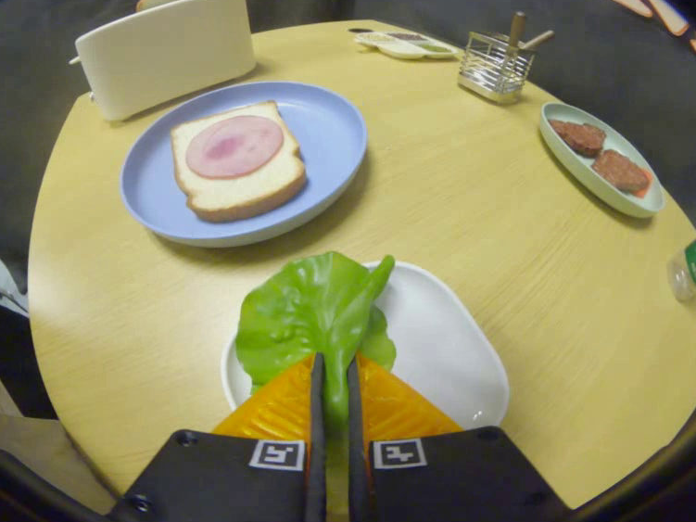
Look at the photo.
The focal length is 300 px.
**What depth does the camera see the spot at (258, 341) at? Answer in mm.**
148 millimeters

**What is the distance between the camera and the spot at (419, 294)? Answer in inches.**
7.1 inches

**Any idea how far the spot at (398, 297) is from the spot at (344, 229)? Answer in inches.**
2.6 inches

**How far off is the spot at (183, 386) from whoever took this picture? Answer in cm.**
14.6 centimeters

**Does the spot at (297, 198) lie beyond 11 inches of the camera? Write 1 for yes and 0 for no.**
0

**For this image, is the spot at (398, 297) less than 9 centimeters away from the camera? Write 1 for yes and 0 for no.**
0

